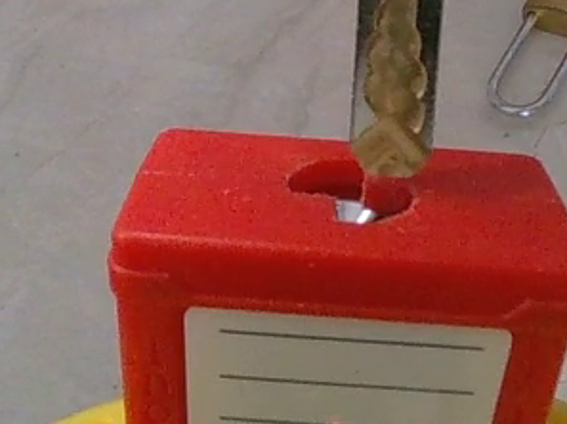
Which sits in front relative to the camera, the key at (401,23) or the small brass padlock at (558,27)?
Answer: the key
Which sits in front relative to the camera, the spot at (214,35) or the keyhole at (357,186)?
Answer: the keyhole at (357,186)
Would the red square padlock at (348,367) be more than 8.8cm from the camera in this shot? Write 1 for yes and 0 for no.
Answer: 0
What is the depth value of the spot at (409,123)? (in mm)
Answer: Roughly 65mm from the viewpoint.
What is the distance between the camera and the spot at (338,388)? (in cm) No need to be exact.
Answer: 6cm.
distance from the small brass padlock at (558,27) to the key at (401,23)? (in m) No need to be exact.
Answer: Close to 0.25m.
